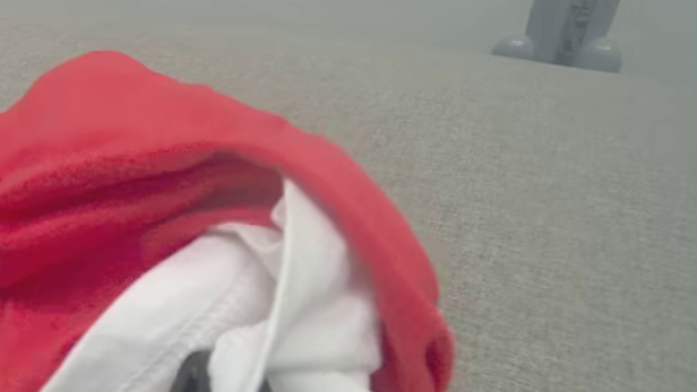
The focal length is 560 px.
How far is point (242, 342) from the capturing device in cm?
8.9

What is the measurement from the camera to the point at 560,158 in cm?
27.1

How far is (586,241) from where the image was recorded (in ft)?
0.750

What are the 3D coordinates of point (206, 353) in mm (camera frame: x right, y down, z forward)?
(-23, 26, 89)

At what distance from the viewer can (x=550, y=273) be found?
0.703 ft

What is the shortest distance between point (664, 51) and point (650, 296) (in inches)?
18.74

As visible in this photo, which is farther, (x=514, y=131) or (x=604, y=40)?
(x=604, y=40)

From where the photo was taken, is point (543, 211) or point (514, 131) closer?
point (543, 211)

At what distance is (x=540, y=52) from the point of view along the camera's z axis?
645 millimetres

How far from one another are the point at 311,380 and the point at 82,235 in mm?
56

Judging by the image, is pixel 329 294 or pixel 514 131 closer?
pixel 329 294

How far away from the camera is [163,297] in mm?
92

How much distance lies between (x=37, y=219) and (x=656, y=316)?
0.627 feet

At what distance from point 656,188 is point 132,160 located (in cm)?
22.4

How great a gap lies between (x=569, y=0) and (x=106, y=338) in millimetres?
613

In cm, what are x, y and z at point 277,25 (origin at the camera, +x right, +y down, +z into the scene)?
(-8.5, -19.2, 68.6)

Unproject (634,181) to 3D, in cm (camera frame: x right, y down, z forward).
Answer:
(11.2, -0.4, 26.1)

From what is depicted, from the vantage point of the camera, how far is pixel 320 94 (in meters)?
0.313

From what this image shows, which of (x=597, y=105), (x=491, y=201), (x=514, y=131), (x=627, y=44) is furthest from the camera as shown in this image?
(x=627, y=44)

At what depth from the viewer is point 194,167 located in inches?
4.10

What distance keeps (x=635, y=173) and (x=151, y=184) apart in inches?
8.64

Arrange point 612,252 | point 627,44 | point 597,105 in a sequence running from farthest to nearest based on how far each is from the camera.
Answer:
point 627,44
point 597,105
point 612,252

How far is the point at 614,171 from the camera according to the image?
0.266 meters
